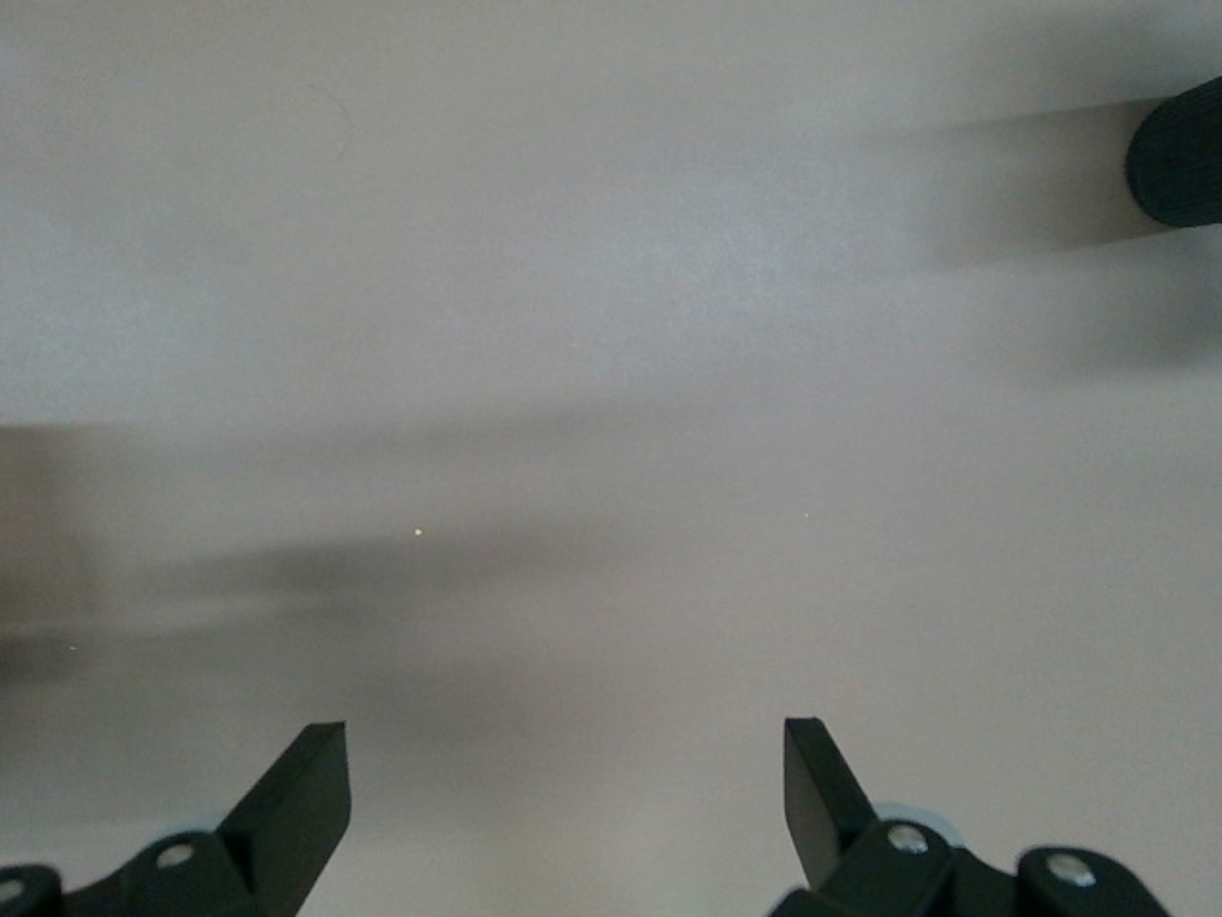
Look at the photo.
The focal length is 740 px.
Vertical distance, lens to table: 22.7 in
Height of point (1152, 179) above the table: 1.1 in
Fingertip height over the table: 16.7 in
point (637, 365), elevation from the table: 0.0 in
